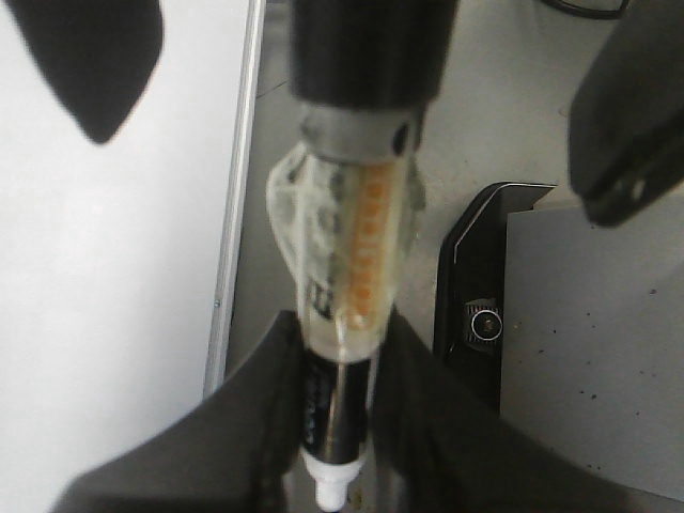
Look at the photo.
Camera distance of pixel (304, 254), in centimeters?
~9.4 centimeters

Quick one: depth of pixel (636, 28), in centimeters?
~7.3 centimeters

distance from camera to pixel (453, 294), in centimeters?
~95.6 centimeters

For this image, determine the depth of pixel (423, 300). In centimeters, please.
~106.0 centimeters

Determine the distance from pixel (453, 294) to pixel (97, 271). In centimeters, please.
~73.1 centimeters

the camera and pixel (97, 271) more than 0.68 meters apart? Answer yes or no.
no

